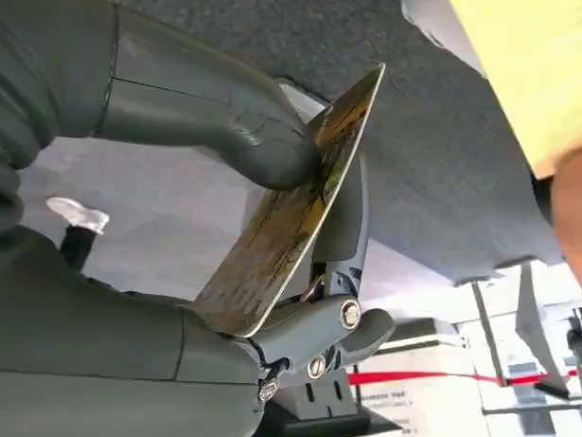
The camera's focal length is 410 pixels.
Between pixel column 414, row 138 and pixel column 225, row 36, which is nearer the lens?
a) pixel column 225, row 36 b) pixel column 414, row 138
a
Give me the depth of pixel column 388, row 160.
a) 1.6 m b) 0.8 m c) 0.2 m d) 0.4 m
a
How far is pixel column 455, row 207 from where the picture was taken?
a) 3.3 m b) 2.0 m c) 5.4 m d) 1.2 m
b
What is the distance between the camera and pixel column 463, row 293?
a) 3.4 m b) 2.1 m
a
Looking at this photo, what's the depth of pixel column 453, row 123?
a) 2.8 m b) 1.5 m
b
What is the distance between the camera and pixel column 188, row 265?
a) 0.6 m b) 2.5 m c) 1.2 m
b
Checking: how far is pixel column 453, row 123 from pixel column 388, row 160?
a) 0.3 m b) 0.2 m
a
